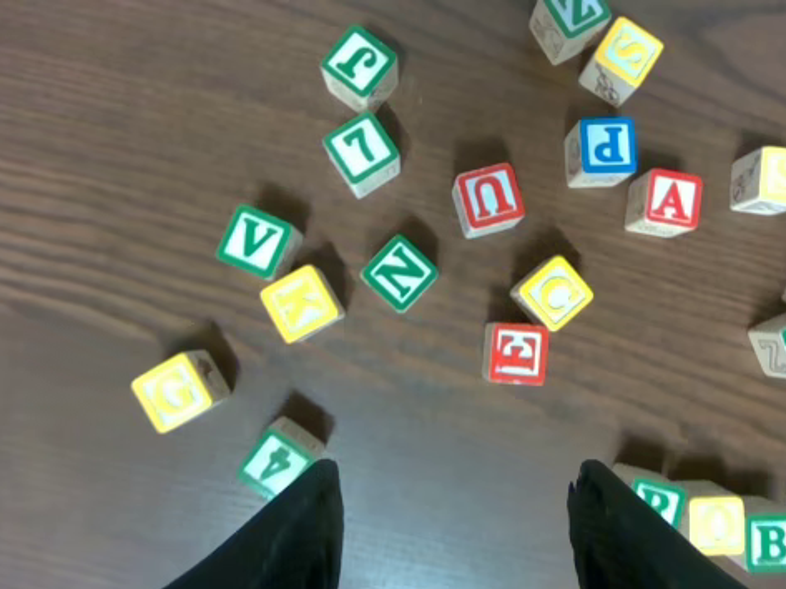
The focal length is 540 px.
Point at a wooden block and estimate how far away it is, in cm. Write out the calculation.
Position in the image: (180, 388)
Endpoints: (164, 361), (195, 415)
Apparent size = √((195 - 164)² + (415 - 361)²) = 62 px
Physical size ≈ 3.0 cm
Depth = focal length × physical size / apparent size = 540 × 3.0 / 62 = 26.1 cm
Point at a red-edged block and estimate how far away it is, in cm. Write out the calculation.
Position in the image: (487, 197)
Endpoints: (458, 209), (518, 191)
Apparent size = √((518 - 458)² + (209 - 191)²) = 63 px
Physical size ≈ 3.3 cm
Depth = focal length × physical size / apparent size = 540 × 3.3 / 63 = 28.3 cm
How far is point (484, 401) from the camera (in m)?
0.306
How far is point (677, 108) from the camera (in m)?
0.322
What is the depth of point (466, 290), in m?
0.308
